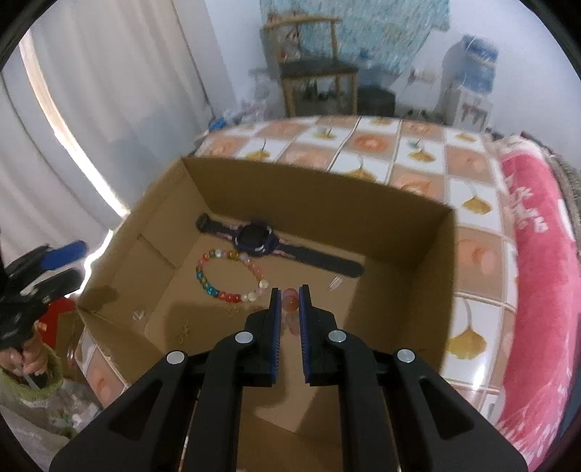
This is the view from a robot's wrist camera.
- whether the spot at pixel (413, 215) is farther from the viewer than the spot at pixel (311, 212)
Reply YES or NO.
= NO
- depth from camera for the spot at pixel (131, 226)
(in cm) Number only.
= 19.9
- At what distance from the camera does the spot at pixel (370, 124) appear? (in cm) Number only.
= 40.8
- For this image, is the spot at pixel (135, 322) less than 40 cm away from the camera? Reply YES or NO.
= YES
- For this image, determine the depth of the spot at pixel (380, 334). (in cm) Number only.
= 19.8
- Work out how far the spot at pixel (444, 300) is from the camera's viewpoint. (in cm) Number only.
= 11.5
